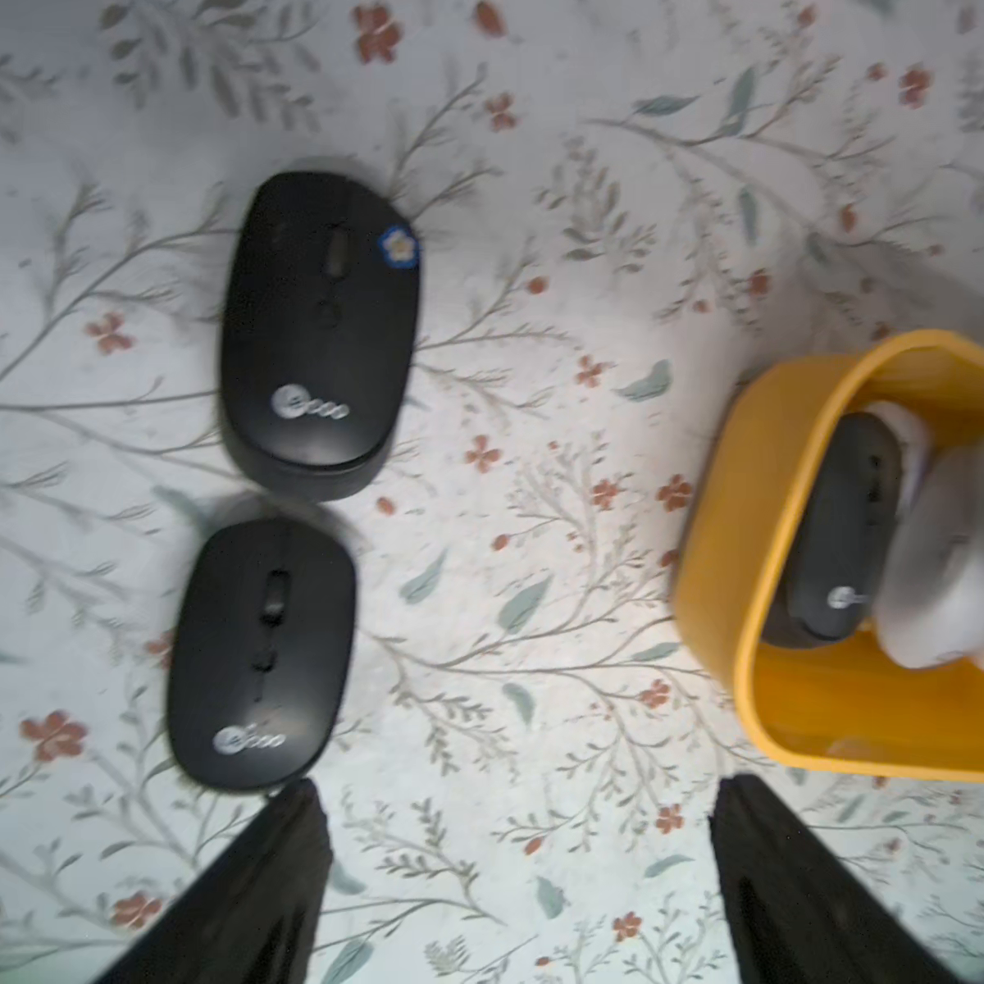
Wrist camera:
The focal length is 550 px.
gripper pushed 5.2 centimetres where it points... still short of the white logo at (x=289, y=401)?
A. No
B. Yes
B.
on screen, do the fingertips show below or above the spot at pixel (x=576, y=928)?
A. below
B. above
B.
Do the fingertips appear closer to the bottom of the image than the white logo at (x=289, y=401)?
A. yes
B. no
A.
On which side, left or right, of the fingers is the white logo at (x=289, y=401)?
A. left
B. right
A.
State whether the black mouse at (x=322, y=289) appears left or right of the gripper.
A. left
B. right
A.
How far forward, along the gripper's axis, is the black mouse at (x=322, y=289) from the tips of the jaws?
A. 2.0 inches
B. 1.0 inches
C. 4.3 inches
C.
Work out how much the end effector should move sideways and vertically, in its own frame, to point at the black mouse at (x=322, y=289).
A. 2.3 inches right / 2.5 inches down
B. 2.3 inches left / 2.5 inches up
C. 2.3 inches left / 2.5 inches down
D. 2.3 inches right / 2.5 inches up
B.
